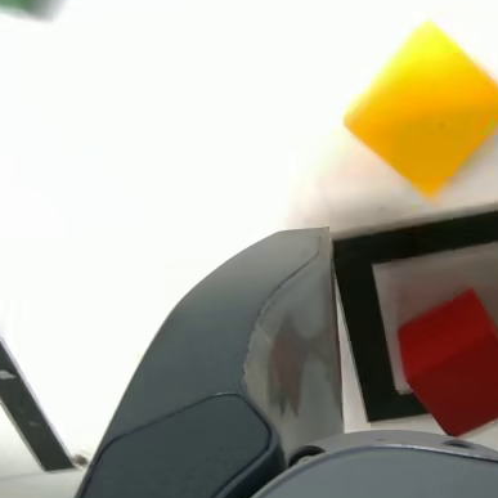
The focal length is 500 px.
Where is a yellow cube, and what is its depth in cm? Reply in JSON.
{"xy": [430, 108], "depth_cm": 15.6}
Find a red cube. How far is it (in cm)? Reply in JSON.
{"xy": [462, 369], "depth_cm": 20.3}
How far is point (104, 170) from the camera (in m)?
0.21
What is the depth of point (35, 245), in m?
0.23
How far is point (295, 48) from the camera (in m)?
0.19
